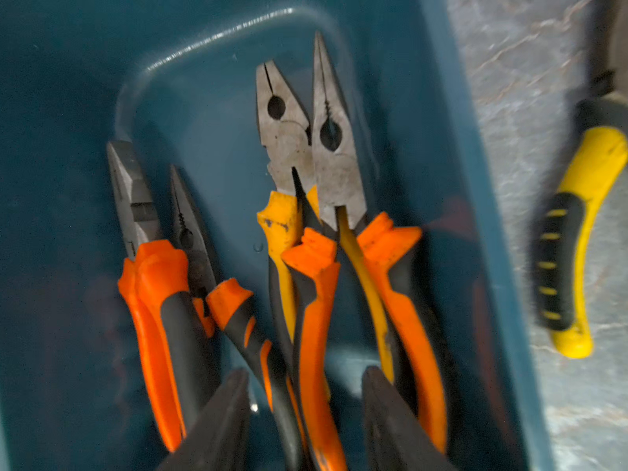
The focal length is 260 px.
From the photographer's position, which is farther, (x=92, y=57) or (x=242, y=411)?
(x=92, y=57)

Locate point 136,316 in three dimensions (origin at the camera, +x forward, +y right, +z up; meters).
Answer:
(0.123, -0.086, -0.037)

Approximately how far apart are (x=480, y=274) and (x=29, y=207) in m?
0.160

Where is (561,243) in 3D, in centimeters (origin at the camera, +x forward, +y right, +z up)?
(11.0, 9.7, -0.3)

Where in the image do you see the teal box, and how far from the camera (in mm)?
(41, 123), 109 mm

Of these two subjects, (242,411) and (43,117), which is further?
(43,117)

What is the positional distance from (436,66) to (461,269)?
1.86 inches

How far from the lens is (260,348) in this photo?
4.88 inches

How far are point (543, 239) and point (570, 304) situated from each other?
2.5cm

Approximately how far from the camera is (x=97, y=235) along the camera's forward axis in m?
0.125

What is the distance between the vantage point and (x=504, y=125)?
0.124m

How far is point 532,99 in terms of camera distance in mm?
122

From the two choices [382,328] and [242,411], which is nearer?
[242,411]

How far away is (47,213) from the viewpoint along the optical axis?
0.350ft

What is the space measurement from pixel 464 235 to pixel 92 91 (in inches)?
6.94

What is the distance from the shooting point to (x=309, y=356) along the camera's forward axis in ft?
0.334

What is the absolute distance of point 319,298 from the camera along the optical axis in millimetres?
100

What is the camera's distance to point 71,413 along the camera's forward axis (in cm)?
10.3
